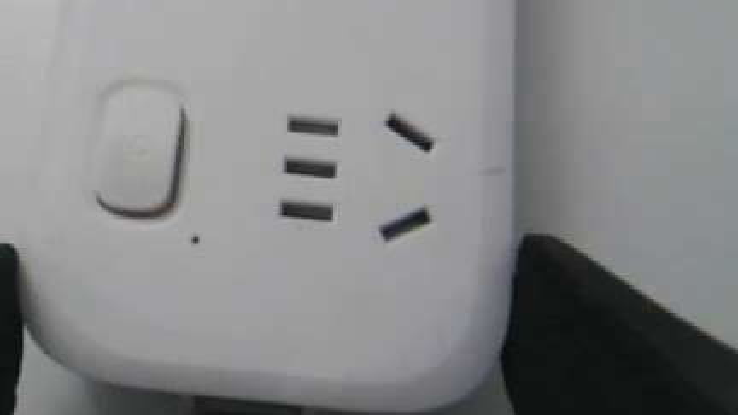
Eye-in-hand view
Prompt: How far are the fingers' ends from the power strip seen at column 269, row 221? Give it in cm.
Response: about 2.6 cm

